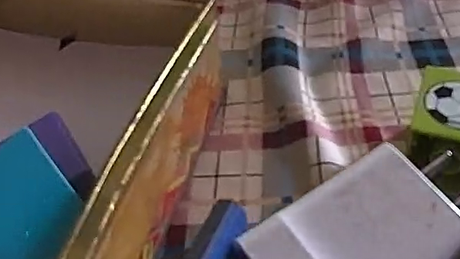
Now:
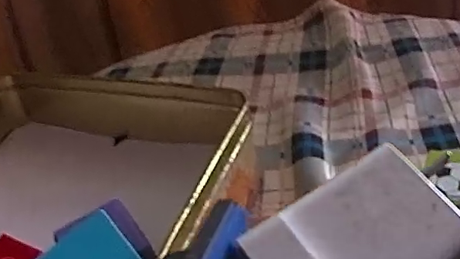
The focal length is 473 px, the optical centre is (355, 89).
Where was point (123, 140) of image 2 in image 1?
[69, 43]
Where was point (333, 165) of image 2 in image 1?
[309, 77]
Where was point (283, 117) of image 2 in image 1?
[253, 20]
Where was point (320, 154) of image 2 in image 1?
[294, 62]
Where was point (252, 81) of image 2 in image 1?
out of view
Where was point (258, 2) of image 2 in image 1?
out of view
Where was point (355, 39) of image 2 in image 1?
out of view
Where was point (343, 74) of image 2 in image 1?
out of view
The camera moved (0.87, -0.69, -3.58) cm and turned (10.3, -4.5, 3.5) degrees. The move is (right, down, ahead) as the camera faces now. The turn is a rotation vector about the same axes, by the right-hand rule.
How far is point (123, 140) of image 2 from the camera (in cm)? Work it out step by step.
Match in image 1: (69, 43)
Lens distortion: too large to triangulate
Depth by eye: about 26.6 cm
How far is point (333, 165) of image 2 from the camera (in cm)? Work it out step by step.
Match in image 1: (309, 77)
Lens distortion: small
Corrected for the turn = (309, 77) rotated by (-10.3, 4.5, -3.5) degrees = (348, 164)
Disparity in x = 348 - 333 = 15 px
Pixels from centre = 348 - 355 = -7 px
Depth = (focal length * move right - pixels from centre * move ahead) / disparity = (473 * 0.87 - (-7) * (-3.58)) / 15 = (411.51 - 25.06) / 15 = 386.45 / 15 = 25.8 cm
